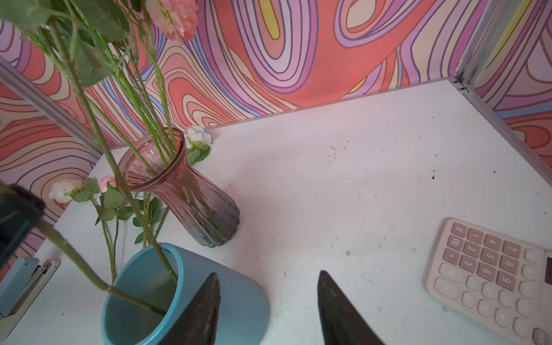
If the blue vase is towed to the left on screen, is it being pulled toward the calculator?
no
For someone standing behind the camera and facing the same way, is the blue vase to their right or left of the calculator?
left
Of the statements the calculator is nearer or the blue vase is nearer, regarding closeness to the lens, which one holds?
the blue vase is nearer
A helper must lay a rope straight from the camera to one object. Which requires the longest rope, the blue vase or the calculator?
the calculator
